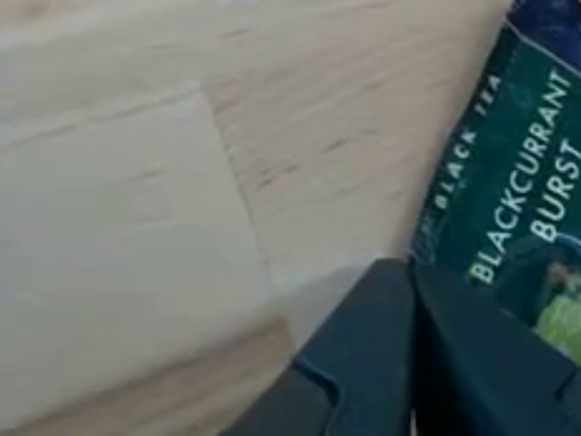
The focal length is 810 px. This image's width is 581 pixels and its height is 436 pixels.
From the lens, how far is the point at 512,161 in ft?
0.369

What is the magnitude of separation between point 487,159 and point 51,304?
0.196 ft

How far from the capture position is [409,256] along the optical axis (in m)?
0.108

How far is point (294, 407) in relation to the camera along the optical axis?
0.068 m

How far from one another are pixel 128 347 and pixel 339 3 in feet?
0.173

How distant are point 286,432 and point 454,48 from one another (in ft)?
0.230

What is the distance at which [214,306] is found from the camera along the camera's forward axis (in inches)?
3.83

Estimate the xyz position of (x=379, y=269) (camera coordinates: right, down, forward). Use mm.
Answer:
(11, 6, 103)

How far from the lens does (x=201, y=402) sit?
95 millimetres

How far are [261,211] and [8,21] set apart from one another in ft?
0.120

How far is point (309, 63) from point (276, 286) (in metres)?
0.030

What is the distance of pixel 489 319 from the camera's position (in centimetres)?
8.7

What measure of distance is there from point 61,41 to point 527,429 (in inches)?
2.58

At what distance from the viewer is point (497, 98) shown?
0.373ft

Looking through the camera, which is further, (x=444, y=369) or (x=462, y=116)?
(x=462, y=116)

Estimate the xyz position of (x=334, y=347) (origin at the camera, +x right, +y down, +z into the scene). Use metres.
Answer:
(0.004, 0.013, 0.080)

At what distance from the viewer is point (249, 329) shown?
0.098 m

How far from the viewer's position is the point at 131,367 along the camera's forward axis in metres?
0.093

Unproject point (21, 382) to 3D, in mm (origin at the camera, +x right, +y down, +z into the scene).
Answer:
(-28, 17, 88)

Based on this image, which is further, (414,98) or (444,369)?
(414,98)
